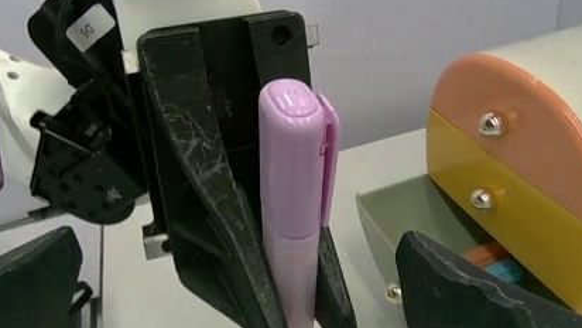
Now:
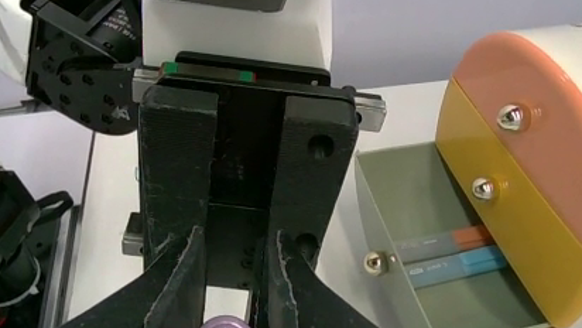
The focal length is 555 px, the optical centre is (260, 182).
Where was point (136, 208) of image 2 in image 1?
[153, 289]
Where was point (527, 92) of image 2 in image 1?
[499, 100]
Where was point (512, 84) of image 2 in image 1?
[484, 96]
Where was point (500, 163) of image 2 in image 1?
[492, 174]
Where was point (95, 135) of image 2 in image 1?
[103, 229]
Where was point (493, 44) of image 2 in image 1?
[460, 68]
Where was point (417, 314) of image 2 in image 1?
out of view
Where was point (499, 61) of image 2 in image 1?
[469, 81]
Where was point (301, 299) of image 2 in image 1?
on the gripper
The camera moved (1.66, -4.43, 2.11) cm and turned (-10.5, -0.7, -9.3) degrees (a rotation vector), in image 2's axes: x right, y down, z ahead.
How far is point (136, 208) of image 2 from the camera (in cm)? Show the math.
Same point in image 1: (153, 289)
Lens distortion: small
Corrected for the turn = (153, 289) rotated by (10.5, 0.7, 9.3) degrees = (154, 169)
Disparity in y = 169 - 208 = -39 px
Pixels from centre = 169 - 182 = -13 px
Depth = (focal length * move down - pixels from centre * move ahead) / disparity = (555 * (-4.43) - (-13) * 2.11) / (-39) = (-2458.65 - (-27.43)) / (-39) = -2431.22 / (-39) = 62.3 cm
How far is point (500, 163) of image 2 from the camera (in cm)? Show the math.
Same point in image 1: (492, 174)
Lens distortion: small
Corrected for the turn = (492, 174) rotated by (10.5, 0.7, 9.3) degrees = (510, 110)
Disparity in y = 110 - 163 = -53 px
Pixels from centre = 110 - 182 = -72 px
Depth = (focal length * move down - pixels from centre * move ahead) / disparity = (555 * (-4.43) - (-72) * 2.11) / (-53) = (-2458.65 - (-151.92)) / (-53) = -2306.73 / (-53) = 43.5 cm
